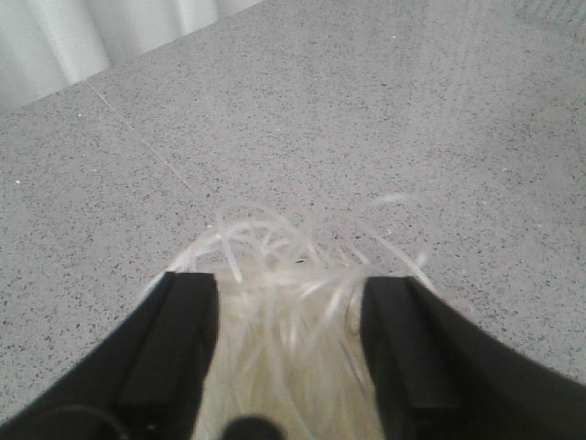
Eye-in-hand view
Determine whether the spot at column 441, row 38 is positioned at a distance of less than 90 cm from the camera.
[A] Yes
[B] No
A
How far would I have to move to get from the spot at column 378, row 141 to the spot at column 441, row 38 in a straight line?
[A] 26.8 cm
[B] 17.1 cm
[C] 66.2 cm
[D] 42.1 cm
B
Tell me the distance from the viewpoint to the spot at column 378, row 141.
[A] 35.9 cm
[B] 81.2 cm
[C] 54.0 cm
A
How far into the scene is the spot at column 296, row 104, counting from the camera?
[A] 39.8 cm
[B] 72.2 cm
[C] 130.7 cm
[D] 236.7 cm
A
